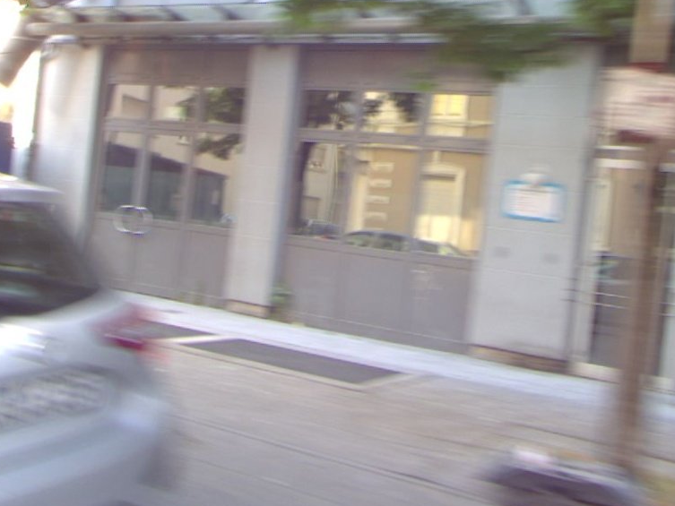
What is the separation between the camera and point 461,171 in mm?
22504

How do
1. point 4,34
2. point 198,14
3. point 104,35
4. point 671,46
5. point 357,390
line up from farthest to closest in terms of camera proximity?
point 4,34
point 104,35
point 198,14
point 357,390
point 671,46

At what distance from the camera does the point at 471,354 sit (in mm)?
10187

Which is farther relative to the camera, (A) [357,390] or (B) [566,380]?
(B) [566,380]

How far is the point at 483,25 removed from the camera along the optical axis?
5118mm

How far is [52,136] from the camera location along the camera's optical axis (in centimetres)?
1338

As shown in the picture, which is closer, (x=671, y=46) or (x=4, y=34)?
(x=671, y=46)

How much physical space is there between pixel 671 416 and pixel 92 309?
20.4 feet

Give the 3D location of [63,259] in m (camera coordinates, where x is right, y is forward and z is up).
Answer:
(-1.04, 3.33, -0.02)

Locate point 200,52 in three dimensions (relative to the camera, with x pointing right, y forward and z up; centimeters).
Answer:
(-192, 1224, 269)

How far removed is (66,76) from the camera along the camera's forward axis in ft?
43.4

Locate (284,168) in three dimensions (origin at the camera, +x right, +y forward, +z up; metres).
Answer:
(-0.69, 11.39, 1.05)

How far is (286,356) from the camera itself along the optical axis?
8.74 meters

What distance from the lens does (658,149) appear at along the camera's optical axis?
512 cm

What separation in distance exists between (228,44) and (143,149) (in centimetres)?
210

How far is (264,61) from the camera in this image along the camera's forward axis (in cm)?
1149

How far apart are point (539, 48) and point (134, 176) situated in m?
8.65

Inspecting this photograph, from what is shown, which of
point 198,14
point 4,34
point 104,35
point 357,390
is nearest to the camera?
point 357,390

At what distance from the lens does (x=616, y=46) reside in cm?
512

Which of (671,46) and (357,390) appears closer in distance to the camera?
(671,46)

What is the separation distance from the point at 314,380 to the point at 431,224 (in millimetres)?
3409

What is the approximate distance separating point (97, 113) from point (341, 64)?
412 cm

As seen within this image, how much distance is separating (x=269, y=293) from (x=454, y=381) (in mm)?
3557
